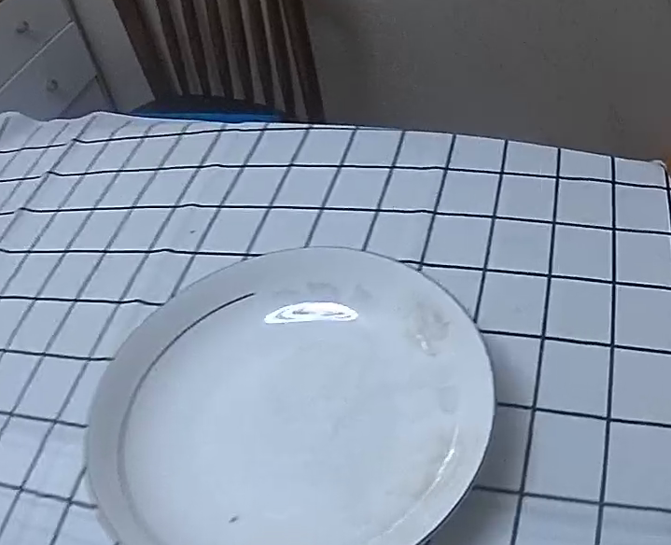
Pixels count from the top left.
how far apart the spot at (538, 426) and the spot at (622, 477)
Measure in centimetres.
approx 4.9cm
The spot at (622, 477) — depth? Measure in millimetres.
Its depth is about 300mm.
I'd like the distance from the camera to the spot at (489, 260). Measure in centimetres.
41.5cm.
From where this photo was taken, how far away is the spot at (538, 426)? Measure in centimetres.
Roughly 32.8cm from the viewpoint.
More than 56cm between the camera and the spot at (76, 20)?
yes
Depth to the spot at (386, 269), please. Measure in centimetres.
About 37.4cm from the camera.
